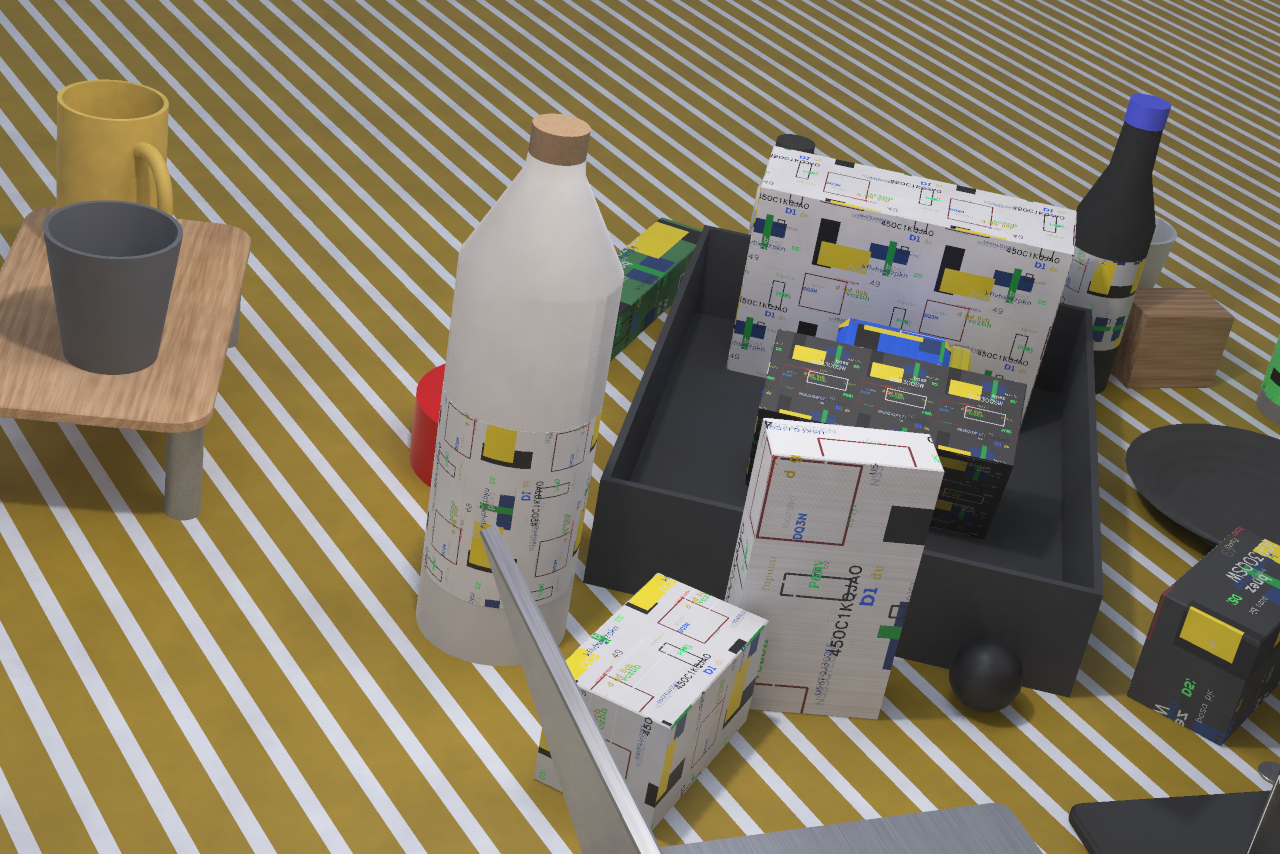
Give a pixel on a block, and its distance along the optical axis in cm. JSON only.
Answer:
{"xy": [1172, 339], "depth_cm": 153.6}

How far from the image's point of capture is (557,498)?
1.070 m

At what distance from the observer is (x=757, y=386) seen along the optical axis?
1.451m

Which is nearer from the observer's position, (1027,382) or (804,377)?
(804,377)

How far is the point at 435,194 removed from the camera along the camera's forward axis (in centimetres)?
166.7

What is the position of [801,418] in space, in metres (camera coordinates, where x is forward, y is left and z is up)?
(1.243, -0.102, 0.005)

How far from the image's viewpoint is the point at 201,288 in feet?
4.224

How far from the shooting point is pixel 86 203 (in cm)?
118.1

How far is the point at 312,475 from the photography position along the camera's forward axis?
1259 millimetres

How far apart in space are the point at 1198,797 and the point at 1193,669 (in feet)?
0.278

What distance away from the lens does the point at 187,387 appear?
1.176 m

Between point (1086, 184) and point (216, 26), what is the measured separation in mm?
867

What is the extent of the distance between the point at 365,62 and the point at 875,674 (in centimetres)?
102.1

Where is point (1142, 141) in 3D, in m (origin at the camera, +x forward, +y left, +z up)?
(1.438, -0.367, 0.208)

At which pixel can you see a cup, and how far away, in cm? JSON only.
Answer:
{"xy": [108, 289], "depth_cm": 113.7}

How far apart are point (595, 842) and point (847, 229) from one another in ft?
2.055

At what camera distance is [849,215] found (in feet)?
4.491

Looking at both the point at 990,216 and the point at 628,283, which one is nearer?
the point at 990,216

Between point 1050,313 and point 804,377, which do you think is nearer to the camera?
point 804,377
